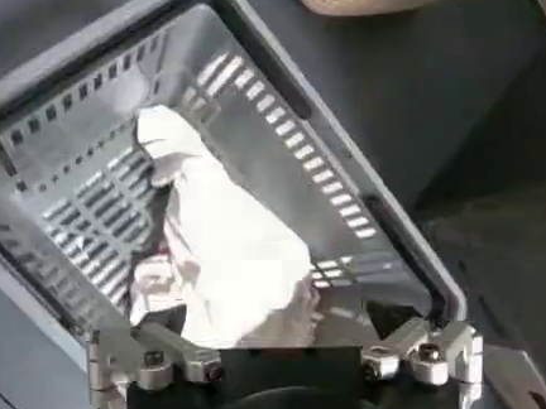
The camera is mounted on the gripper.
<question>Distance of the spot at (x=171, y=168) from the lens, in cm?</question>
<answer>About 39.6 centimetres.</answer>
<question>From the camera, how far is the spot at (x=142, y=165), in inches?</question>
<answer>About 15.9 inches.</answer>
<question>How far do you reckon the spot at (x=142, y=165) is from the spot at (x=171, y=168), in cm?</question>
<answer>About 3.3 centimetres.</answer>
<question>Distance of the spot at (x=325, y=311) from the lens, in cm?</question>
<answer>About 44.2 centimetres.</answer>
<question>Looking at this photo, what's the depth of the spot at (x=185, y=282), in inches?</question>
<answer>About 15.3 inches.</answer>
